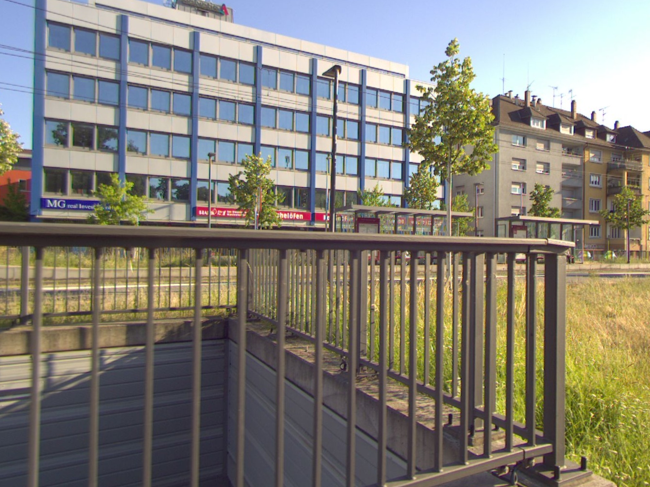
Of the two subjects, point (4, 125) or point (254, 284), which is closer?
point (254, 284)

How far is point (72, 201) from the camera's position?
35.9 m

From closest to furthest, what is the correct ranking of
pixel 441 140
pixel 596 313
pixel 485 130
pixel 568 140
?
pixel 596 313
pixel 485 130
pixel 441 140
pixel 568 140

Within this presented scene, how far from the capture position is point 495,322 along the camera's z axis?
279 inches

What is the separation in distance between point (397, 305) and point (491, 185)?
54148 millimetres

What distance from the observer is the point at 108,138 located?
42122mm

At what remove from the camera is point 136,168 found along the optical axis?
37.6 metres

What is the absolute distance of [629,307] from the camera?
9078mm

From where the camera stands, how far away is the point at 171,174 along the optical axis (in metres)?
38.8

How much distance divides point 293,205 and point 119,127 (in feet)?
48.3

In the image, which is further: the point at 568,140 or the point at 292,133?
the point at 568,140

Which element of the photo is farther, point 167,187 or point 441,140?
point 167,187

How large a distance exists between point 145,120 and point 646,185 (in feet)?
207

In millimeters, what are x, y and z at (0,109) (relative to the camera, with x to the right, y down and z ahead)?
(-12318, -4921, 19448)

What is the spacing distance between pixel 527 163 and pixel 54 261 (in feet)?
168

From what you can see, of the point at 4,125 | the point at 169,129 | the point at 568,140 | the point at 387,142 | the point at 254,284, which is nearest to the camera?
the point at 254,284

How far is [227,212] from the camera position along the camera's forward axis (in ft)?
132

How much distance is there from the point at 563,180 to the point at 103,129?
51684 mm

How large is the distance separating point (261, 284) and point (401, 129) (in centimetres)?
593

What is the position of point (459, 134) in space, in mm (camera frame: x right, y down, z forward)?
(2834, -2184, 9708)

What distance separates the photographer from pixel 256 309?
5948 millimetres

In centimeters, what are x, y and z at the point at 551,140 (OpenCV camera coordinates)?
(2848, -1243, 5731)

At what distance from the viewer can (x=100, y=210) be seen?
32.7 m
